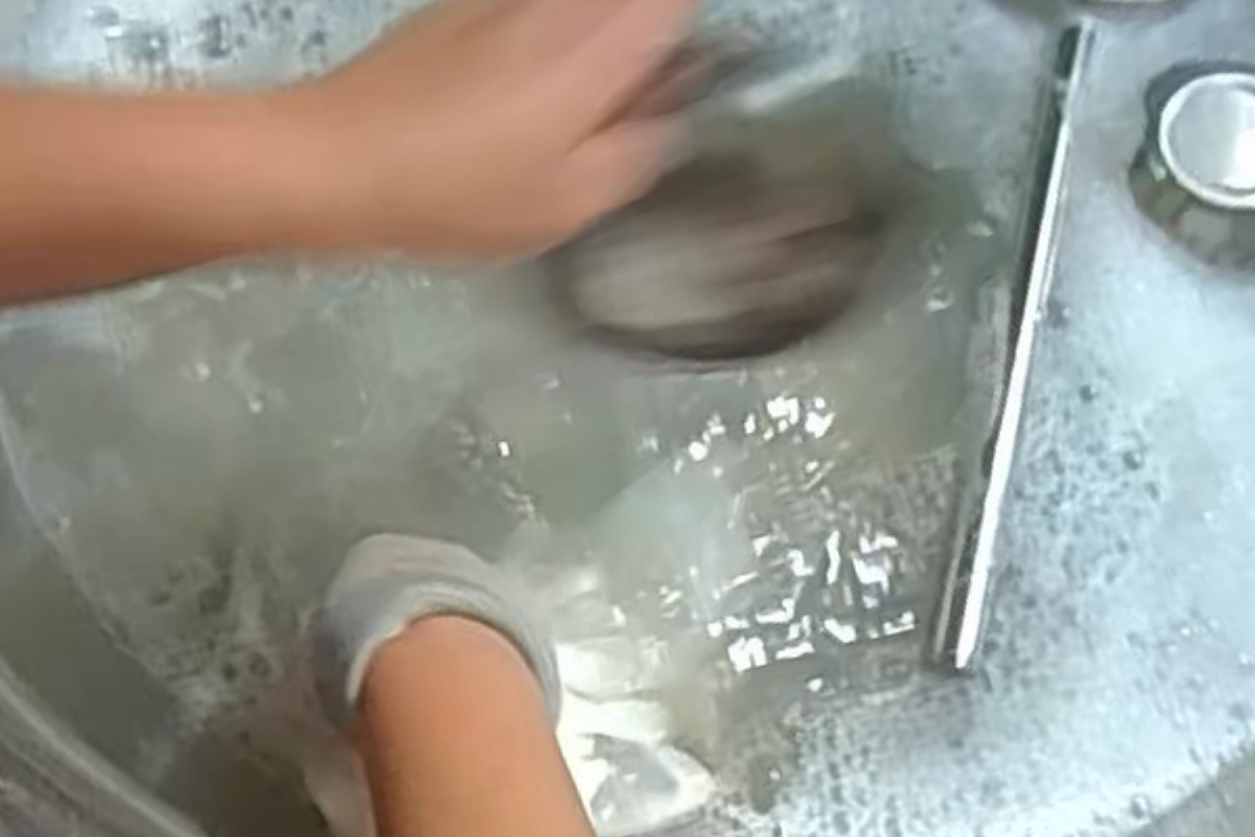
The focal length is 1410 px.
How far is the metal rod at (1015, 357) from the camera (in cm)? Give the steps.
Edge pixels: (1084, 17), (945, 676)
Physical size ≈ 28.5 cm
Size in pixels = √((1084 − 945)² + (676 − 17)²) = 673 px
Distance from the camera = focal length × physical size / size in pixels = 1410 × 28.5 / 673 = 59.7 cm
